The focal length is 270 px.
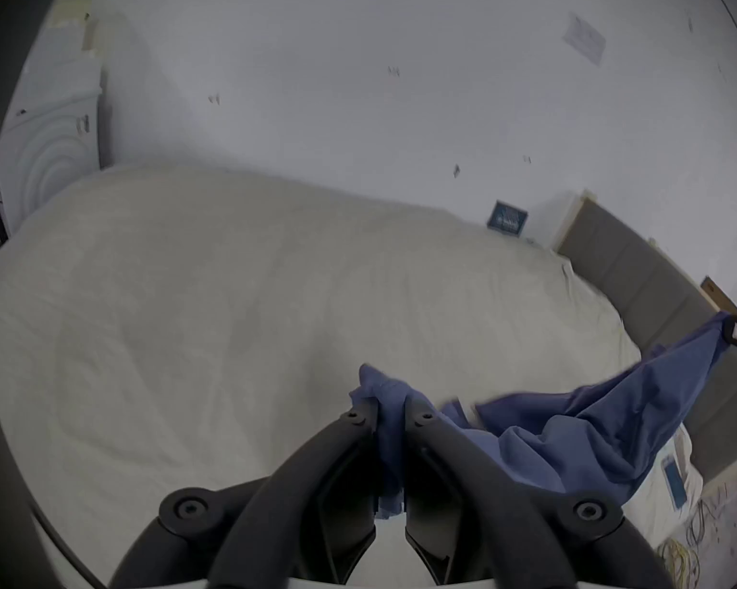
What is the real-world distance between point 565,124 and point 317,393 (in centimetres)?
126.4

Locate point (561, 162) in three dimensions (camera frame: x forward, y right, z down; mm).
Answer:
(869, 815, -562)

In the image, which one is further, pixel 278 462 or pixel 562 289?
pixel 562 289

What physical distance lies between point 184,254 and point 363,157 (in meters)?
0.713

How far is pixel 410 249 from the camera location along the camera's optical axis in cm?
70.0

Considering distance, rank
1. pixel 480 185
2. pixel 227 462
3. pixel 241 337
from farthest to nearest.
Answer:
pixel 480 185, pixel 241 337, pixel 227 462

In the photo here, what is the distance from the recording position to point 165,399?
0.898ft

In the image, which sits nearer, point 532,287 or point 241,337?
point 241,337

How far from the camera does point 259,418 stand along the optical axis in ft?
0.988

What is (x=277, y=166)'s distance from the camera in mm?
935

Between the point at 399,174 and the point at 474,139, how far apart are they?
32.1cm

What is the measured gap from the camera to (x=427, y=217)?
0.911 meters

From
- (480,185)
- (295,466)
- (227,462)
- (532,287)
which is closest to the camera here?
(295,466)

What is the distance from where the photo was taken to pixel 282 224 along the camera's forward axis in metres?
0.638

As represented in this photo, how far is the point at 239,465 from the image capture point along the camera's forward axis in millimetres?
251

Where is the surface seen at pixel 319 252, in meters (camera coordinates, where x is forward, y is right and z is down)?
(0.588, -0.108, -0.091)

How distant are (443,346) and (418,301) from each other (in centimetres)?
11.7

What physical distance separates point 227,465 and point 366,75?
3.484ft

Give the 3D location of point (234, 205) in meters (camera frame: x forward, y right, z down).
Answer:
(0.663, -0.370, -0.236)

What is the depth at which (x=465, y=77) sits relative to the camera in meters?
0.709

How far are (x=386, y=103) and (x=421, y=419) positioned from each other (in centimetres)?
99.7

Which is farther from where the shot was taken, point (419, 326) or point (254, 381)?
point (419, 326)

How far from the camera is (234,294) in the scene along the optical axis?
17.07 inches
